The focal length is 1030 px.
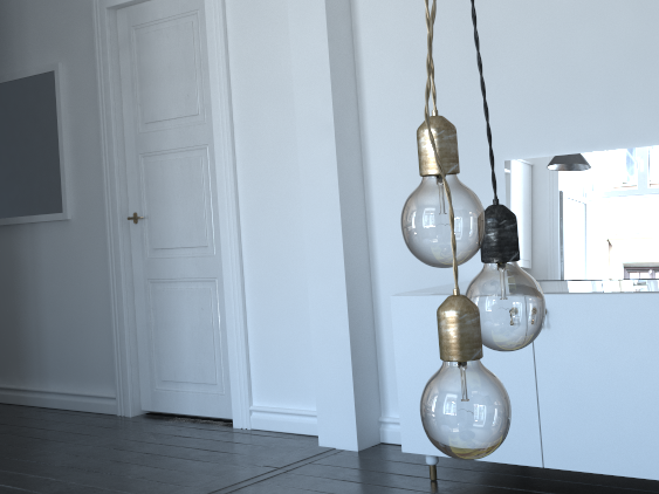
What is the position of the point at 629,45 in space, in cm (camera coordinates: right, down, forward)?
(117, -79, 401)

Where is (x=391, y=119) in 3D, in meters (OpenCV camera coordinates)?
(0.28, -0.58, 4.71)

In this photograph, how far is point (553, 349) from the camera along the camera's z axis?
3698 millimetres

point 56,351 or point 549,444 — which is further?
point 56,351

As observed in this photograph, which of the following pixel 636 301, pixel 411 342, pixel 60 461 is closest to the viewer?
pixel 636 301

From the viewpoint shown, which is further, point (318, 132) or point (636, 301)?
point (318, 132)

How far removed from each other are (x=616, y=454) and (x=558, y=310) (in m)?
0.51

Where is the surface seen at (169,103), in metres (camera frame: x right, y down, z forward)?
(-0.89, -0.80, 5.68)

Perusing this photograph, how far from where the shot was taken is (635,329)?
11.5 ft

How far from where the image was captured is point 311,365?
510 centimetres

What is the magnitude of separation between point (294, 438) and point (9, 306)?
2.49 meters

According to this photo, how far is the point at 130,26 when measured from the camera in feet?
19.1

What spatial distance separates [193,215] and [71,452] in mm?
1384

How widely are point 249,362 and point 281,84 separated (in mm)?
1432

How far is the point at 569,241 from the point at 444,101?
84 centimetres

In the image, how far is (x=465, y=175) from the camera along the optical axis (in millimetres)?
4502

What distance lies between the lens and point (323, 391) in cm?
481

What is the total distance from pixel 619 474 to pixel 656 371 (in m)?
0.38

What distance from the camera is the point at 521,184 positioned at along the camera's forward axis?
14.2 feet

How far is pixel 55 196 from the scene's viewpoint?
6229mm

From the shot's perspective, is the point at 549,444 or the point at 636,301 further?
the point at 549,444

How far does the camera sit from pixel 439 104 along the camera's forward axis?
455cm

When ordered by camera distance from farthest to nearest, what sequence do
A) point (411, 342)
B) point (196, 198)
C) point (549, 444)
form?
point (196, 198) > point (411, 342) > point (549, 444)
